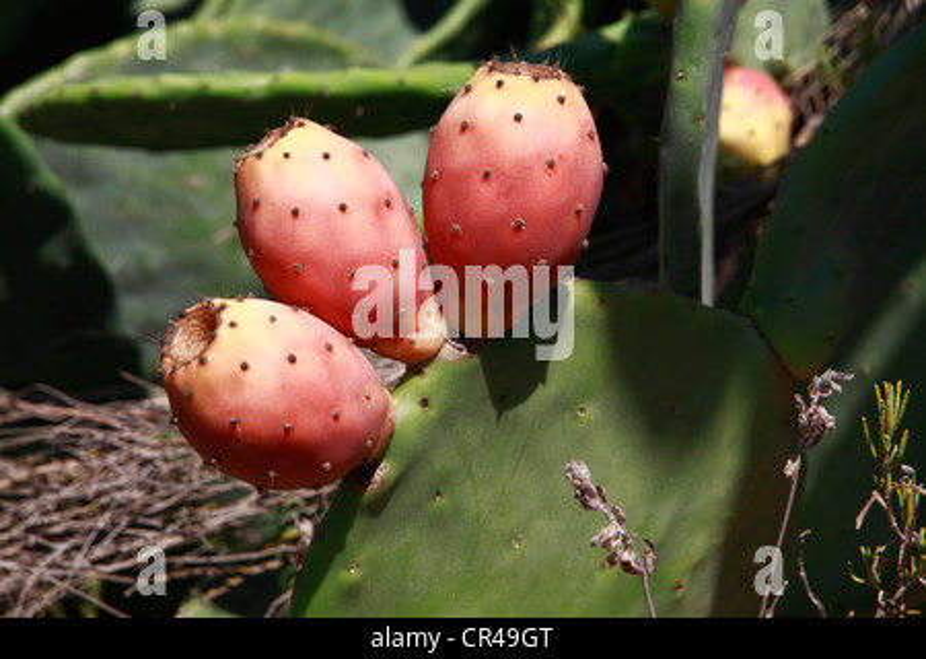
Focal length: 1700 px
### How far away does the yellow-green fruit at pixel x=752, y=122 sit from the point where this was shot (millimeters)? No need to be exact.
Approximately 753 mm.

### How far away does the dried twig at pixel x=805, y=441 sit from the point where this was shot (millimeters)? No need to be exact.
Approximately 480 mm.

### How far away does the pink prickly pear fruit at pixel x=509, y=188 sit from the point where this was shot (millimeters)? No need to be exact.
Approximately 478 mm.

### How far away does the surface at x=282, y=250 sit from the point where this was shot (millimeters)? No need to be exact.
Approximately 472 mm.

### How far away does the surface at x=309, y=456 sit from the point where this was shot (millimeters)? No need to be exact.
Approximately 459 mm.

